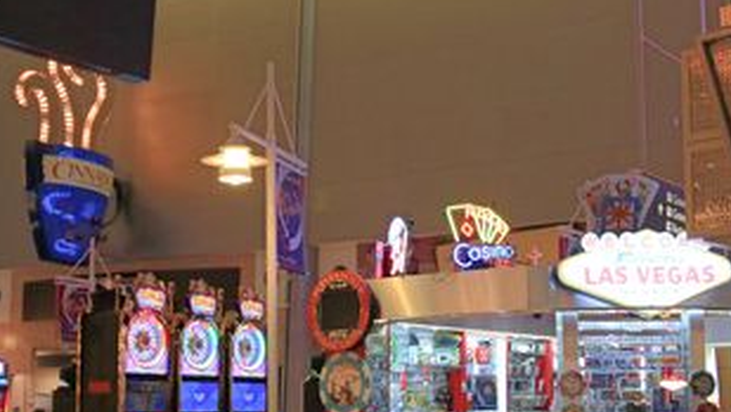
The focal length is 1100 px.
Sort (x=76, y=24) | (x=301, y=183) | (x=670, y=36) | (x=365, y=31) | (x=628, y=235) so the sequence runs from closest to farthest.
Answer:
(x=76, y=24), (x=628, y=235), (x=301, y=183), (x=670, y=36), (x=365, y=31)

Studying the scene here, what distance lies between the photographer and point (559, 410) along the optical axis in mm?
7366

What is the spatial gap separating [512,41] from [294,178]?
754 cm

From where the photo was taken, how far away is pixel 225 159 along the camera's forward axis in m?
8.13

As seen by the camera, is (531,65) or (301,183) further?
(531,65)

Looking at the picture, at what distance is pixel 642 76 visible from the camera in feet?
47.4

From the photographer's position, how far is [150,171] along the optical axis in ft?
61.2

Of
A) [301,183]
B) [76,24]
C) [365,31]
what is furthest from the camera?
[365,31]

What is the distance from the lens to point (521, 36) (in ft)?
51.3

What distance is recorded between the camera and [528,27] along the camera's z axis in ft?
51.2

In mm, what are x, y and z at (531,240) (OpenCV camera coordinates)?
(2049, 420, 13542)

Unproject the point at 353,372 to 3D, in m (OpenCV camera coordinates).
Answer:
(-0.09, 1.24, 8.20)

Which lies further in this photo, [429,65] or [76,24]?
[429,65]

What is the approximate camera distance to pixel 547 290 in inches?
304

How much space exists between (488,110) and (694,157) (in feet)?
32.5

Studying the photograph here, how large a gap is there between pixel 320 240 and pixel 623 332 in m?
9.58

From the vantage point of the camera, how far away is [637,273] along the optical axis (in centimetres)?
742

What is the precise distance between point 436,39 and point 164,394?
794 centimetres

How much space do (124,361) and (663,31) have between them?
8.44 meters

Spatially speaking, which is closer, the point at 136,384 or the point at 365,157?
the point at 136,384

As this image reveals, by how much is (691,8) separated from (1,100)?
1203 cm

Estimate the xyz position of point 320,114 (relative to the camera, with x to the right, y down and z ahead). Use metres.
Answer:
(-0.67, -1.38, 17.23)

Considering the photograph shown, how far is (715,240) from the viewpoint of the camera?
577 cm
